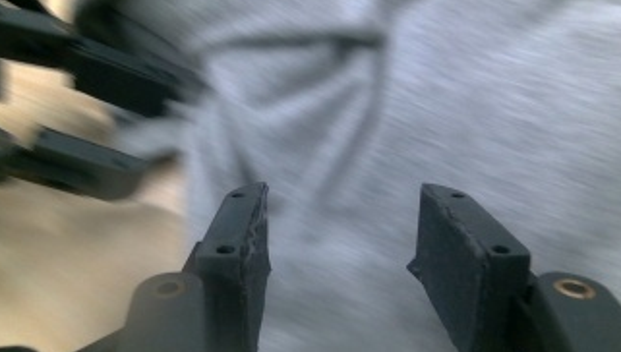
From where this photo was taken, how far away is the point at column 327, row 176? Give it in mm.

~159 millimetres

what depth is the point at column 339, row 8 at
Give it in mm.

~181 millimetres

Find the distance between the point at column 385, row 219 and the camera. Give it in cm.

~14.7 centimetres

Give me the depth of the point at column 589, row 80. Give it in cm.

~15.5 centimetres

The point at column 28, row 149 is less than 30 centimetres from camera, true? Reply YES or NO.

YES

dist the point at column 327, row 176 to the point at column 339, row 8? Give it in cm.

~7.5 centimetres

